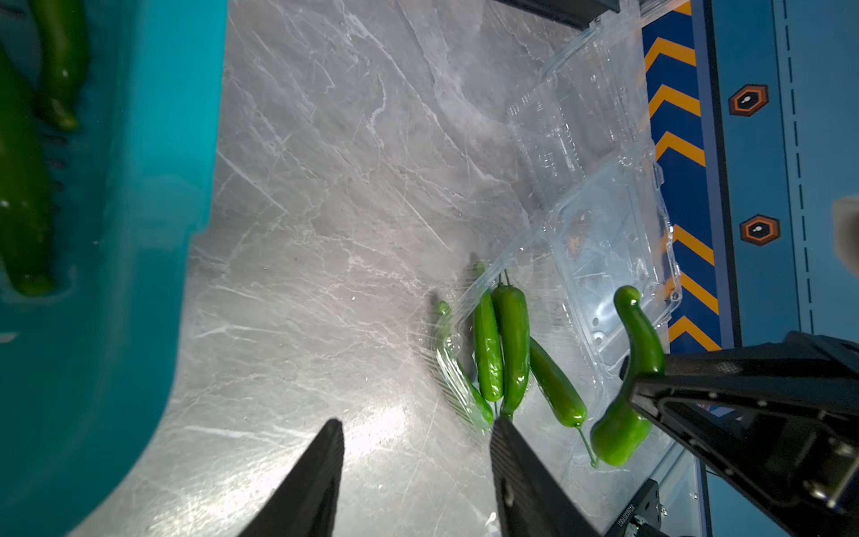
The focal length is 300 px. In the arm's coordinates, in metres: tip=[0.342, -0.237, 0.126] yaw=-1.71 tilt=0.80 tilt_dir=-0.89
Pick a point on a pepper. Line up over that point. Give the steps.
Pepper: pixel (622, 429)
Going straight down, the gripper lands at: (317, 365)
Gap right in the image ≈ 0.140 m
Gap up in the image ≈ -0.032 m
Image right, in the arm's axes = (cos(yaw), sin(yaw)) = (cos(-1.71), sin(-1.71)) = (-0.139, -0.990)
Image up, in the arm's axes = (-sin(yaw), cos(yaw)) = (0.990, -0.139)
Move = gap right × image right + gap up × image up = 0.140 × (-0.139, -0.990) + (-0.032) × (0.990, -0.139) = (-0.051, -0.134) m
New position = tip + move = (0.342, -0.237) + (-0.051, -0.134) = (0.291, -0.371) m
Length of the move = √((-0.051)² + (-0.134)²) = 0.143 m
Lined up before the move (within 0.02 m)? 0.143 ≥ 0.02, so no
